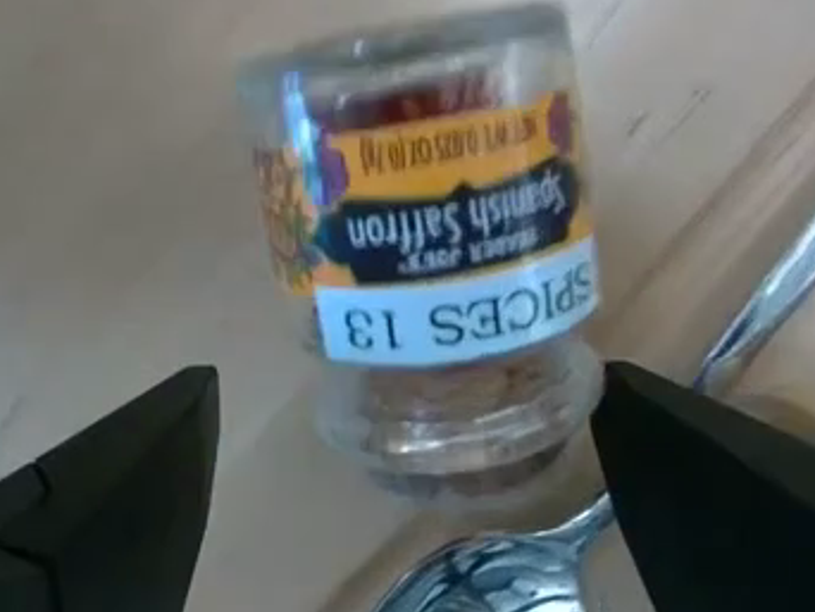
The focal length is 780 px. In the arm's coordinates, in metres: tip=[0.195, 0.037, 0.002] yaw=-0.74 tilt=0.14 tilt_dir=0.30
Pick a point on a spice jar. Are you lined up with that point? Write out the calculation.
Spice jar: pixel (430, 265)
Going straight down, the gripper lands at: (409, 393)
Error right in the image ~ -0.001 m
Error up in the image ~ 0.023 m
Image right, in the arm's axes = (cos(yaw), sin(yaw)) = (cos(-0.74), sin(-0.74)) = (0.738, -0.674)
Image up, in the arm's axes = (-sin(yaw), cos(yaw)) = (0.674, 0.738)
Move = error right * image right + error up * image up = -0.001 * (0.738, -0.674) + 0.023 * (0.674, 0.738) = (0.015, 0.018) m
Goal = tip + move = (0.195, 0.037) + (0.015, 0.018) = (0.210, 0.055) m
Distance to move = sqrt(0.015**2 + 0.018**2) = 0.023 m
Lined up (within 0.02 m)? 0.023 >= 0.02, so no
